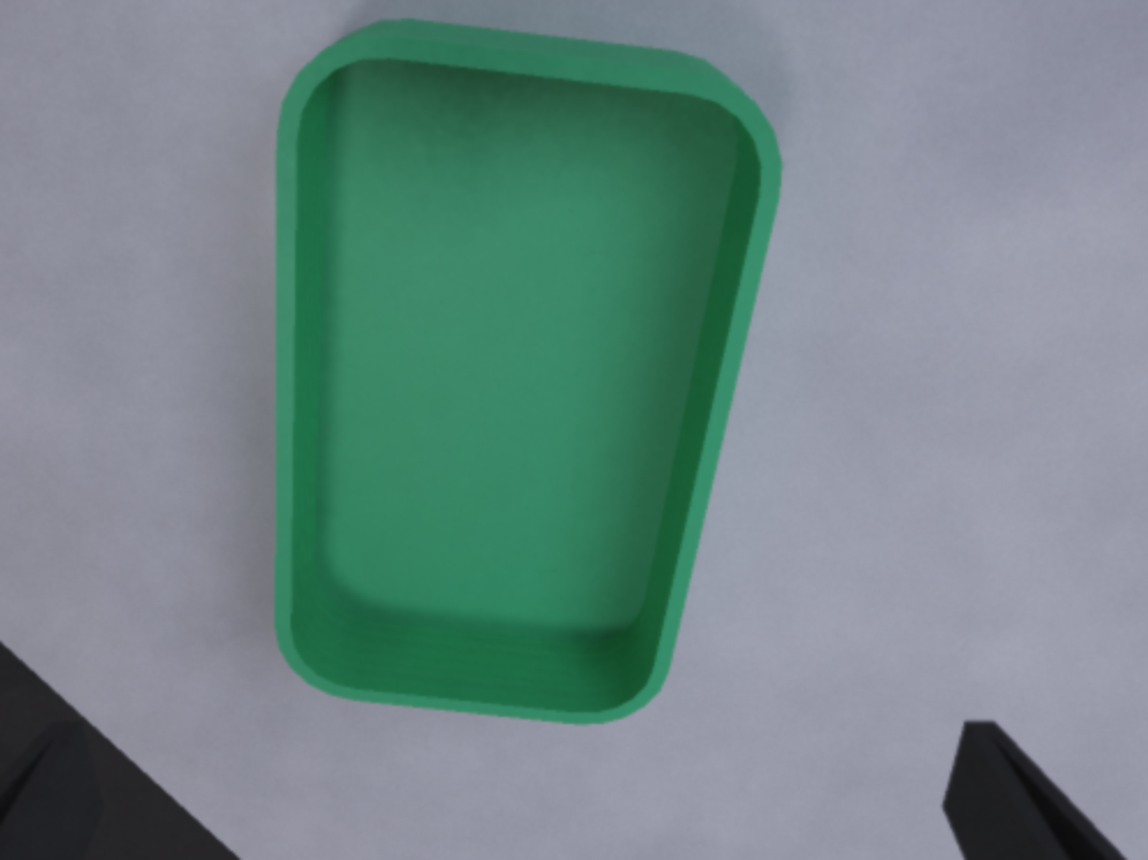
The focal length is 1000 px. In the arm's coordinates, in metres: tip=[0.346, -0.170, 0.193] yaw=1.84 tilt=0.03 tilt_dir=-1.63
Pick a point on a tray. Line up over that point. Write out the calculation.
Tray: at (505, 360)
Spot straight below the gripper: (536, 328)
Error right in the picture ≈ -0.006 m
Error up in the picture ≈ -0.007 m
Picture right, in the arm's axes = (cos(yaw), sin(yaw)) = (cos(1.84), sin(1.84)) = (-0.266, 0.964)
Picture up, in the arm's axes = (-sin(yaw), cos(yaw)) = (-0.964, -0.266)
Move = error right · picture right + error up · picture up = -0.006 · (-0.266, 0.964) + (-0.007) · (-0.964, -0.266) = (0.008, -0.004) m
Goal = tip + move = (0.346, -0.170) + (0.008, -0.004) = (0.354, -0.174) m
Length of the move = √(0.008² + (-0.004)²) = 0.009 m
Lined up to begin with (within 0.02 m)? 0.009 < 0.02, so yes
